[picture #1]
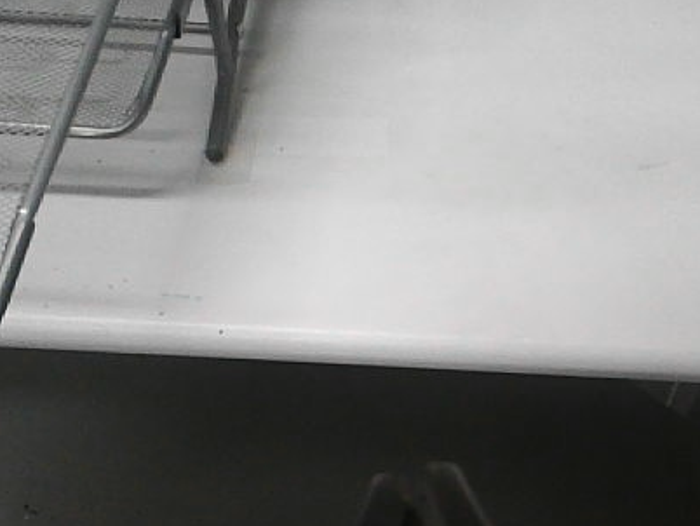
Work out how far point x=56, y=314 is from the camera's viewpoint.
44 centimetres
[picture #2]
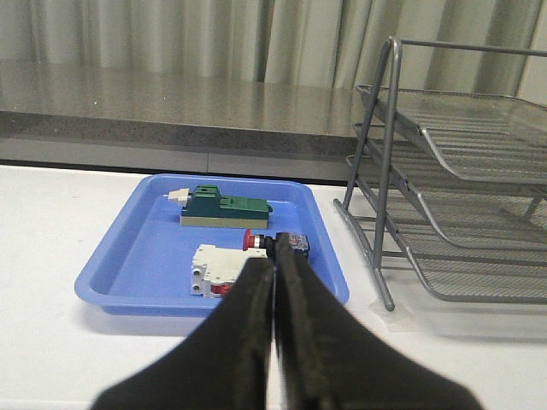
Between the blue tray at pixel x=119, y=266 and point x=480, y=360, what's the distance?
37 centimetres
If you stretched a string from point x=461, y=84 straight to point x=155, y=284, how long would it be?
123 centimetres
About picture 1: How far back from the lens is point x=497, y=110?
51 centimetres
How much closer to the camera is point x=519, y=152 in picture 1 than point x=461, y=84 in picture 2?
86 centimetres
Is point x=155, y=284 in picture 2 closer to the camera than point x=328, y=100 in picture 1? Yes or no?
yes
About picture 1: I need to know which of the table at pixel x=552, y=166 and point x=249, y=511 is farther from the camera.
point x=249, y=511
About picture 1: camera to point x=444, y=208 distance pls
47 centimetres
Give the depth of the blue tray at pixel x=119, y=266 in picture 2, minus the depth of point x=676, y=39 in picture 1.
-8 centimetres
